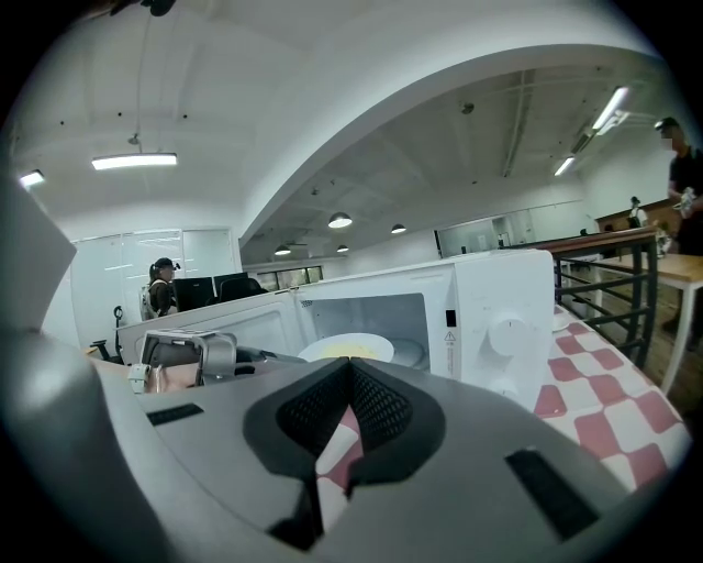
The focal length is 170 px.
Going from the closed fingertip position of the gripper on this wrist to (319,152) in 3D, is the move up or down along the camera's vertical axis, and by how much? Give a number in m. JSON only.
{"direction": "up", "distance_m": 1.208}

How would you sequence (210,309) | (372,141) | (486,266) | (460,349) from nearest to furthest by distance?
(486,266)
(460,349)
(210,309)
(372,141)

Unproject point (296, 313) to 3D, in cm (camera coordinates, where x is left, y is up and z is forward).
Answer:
(13.5, -7.9, 37.2)

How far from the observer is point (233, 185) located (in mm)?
2721

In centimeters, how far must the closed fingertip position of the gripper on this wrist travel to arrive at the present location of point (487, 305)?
14.6

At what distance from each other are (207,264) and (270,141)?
2.340 metres

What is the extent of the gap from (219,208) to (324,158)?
265.7cm

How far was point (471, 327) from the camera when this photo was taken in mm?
151

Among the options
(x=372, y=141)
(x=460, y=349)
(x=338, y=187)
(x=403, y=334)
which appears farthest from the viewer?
(x=338, y=187)

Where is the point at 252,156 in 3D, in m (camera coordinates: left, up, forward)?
(1.856, 2.251, 2.330)

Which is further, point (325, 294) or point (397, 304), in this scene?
point (397, 304)

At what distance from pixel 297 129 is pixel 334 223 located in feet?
6.712

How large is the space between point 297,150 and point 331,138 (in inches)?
22.51

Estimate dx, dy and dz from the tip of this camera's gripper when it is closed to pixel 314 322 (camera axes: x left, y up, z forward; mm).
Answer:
(92, -55, 301)

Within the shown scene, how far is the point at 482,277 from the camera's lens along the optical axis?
138mm

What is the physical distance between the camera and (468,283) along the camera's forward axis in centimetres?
14.8

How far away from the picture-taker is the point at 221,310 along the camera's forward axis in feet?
0.826

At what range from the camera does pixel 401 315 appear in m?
0.508

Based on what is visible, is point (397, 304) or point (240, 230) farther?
point (240, 230)

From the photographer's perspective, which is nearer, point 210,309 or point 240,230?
point 210,309

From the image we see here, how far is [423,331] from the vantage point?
452mm

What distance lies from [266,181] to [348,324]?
2457mm

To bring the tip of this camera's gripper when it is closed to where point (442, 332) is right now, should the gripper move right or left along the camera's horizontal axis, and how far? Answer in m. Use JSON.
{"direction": "right", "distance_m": 0.121}

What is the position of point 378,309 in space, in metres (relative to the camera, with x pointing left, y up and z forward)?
(-0.084, -0.102, 0.561)

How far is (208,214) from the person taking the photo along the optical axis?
2.422m

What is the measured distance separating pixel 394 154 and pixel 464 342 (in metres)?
4.034

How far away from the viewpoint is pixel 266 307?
32.0cm
